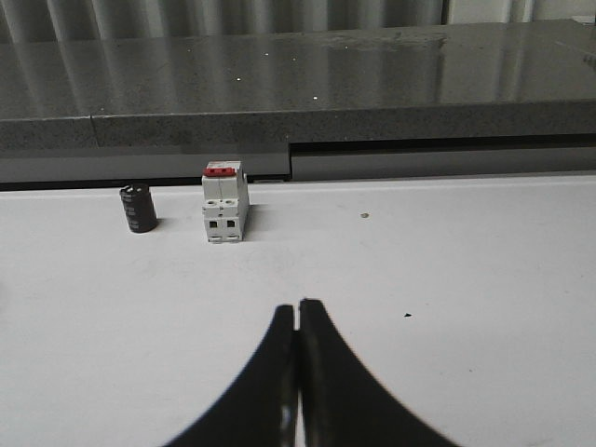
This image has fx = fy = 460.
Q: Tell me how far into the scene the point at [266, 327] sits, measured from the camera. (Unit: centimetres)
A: 36.3
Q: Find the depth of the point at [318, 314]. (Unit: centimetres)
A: 10.5
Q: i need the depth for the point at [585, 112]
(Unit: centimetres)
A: 50.7
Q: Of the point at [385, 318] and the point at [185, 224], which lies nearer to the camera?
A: point at [385, 318]
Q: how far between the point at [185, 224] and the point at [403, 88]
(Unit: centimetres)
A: 31.6
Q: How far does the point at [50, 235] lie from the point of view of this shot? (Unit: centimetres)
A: 50.3
